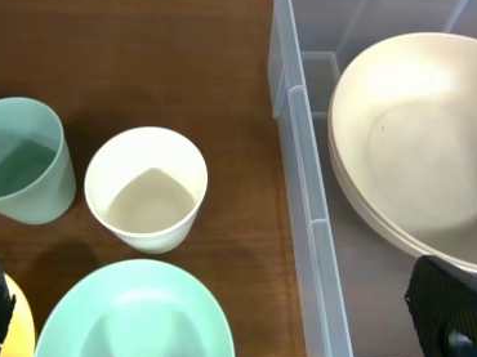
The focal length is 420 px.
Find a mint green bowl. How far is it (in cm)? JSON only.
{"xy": [139, 316], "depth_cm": 30.1}
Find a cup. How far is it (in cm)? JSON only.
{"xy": [8, 165], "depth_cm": 33.6}
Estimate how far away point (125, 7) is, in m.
0.47
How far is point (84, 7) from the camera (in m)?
0.46
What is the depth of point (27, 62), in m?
0.42
